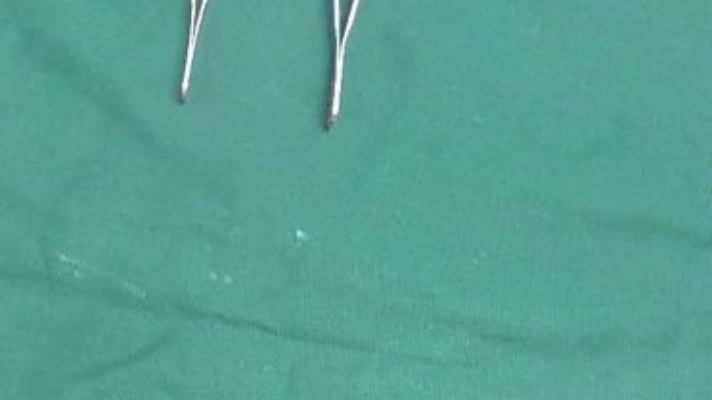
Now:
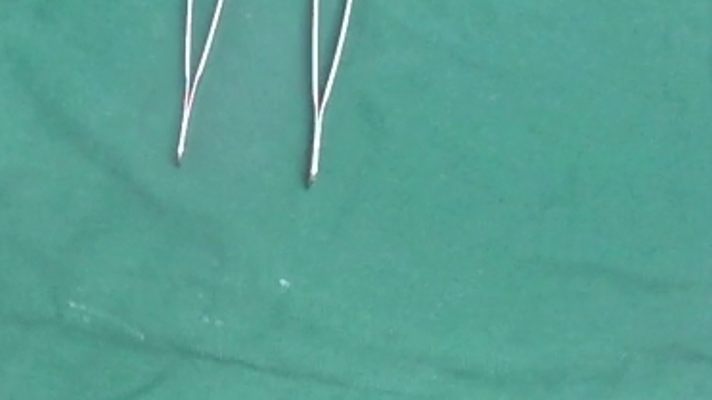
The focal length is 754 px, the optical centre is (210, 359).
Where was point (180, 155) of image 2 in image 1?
[185, 92]
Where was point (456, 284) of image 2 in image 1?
[492, 238]
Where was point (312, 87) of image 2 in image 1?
[333, 17]
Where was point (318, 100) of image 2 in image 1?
[340, 32]
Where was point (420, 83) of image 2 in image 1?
[452, 14]
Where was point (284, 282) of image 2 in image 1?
[301, 234]
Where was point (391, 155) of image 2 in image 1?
[420, 95]
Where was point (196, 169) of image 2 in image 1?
[202, 107]
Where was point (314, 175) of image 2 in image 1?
[335, 115]
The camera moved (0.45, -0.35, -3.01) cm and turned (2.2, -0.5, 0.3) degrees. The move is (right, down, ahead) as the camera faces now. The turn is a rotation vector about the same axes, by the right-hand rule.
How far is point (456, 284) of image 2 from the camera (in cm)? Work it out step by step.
In image 1: (492, 238)
Lens distortion: small
With the camera's turn undone = (492, 238) rotated by (-2.2, 0.5, -0.3) degrees = (497, 266)
Parallax in x = 497 − 456 = 41 px
Pixels from centre = 497 − 210 = 287 px
Depth = (focal length × move right − pixels from centre × move ahead) ÷ parallax = (754 × 0.45 − 287 × (-3.01)) ÷ 41 = (339.3 − (-863.87)) ÷ 41 = 1203.17 ÷ 41 = 29.3 cm
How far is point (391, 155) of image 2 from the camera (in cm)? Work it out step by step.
In image 1: (420, 95)
Lens distortion: small
With the camera's turn undone = (420, 95) rotated by (-2.2, 0.5, -0.3) degrees = (423, 125)
Parallax in x = 423 − 391 = 32 px
Pixels from centre = 423 − 210 = 213 px
Depth = (focal length × move right − pixels from centre × move ahead) ÷ parallax = (754 × 0.45 − 213 × (-3.01)) ÷ 32 = (339.3 − (-641.13)) ÷ 32 = 980.43 ÷ 32 = 30.6 cm
